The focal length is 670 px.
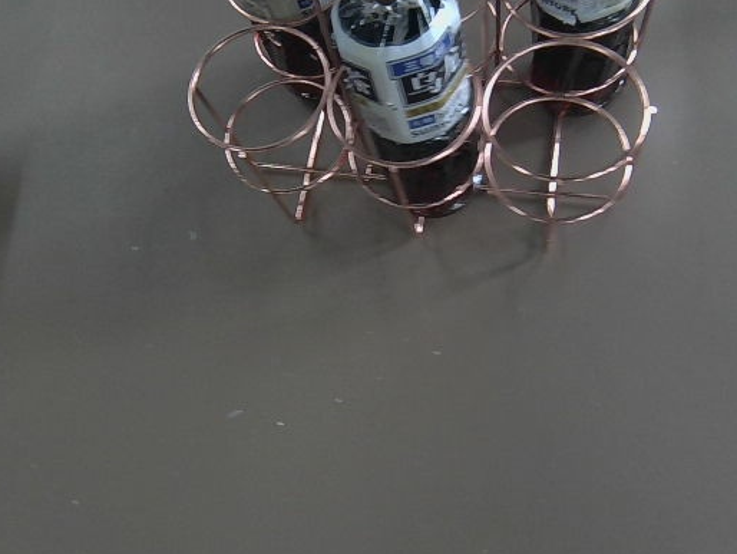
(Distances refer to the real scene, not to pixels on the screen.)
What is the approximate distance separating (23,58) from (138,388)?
319mm

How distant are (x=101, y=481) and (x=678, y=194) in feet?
1.44

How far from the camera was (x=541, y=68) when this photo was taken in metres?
0.43

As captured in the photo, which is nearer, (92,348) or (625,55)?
(625,55)

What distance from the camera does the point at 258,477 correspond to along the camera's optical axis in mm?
442

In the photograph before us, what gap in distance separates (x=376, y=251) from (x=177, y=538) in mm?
232

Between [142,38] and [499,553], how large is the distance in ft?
1.58

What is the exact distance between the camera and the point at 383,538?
41.8 centimetres

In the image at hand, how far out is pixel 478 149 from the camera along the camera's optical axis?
0.41 metres

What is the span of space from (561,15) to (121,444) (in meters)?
0.40

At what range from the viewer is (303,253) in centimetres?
48.1

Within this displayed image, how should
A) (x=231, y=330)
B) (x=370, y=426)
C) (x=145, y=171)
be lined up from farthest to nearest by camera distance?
(x=145, y=171)
(x=231, y=330)
(x=370, y=426)

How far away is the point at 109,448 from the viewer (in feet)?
1.53

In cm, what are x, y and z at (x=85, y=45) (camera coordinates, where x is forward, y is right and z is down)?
(57.0, -24.3, -19.9)

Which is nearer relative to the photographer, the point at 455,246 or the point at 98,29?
the point at 455,246

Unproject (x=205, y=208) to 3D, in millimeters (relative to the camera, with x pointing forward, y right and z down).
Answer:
(505, -123, -52)

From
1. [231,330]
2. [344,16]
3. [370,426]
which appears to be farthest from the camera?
[231,330]

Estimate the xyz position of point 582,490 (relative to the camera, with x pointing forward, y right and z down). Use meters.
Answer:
(0.405, 0.130, 0.129)

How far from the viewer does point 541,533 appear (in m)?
0.40

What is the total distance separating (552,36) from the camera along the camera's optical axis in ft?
1.23

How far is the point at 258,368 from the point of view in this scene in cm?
46.3

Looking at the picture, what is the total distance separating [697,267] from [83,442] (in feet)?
1.42

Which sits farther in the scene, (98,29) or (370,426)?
(98,29)
